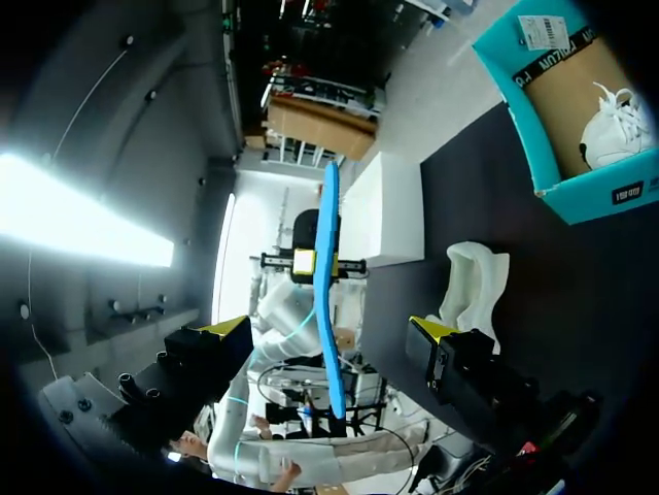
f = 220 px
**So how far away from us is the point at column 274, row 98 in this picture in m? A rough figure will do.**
2.8 m

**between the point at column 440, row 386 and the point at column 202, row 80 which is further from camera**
The point at column 202, row 80

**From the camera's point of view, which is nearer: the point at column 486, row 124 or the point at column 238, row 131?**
The point at column 486, row 124

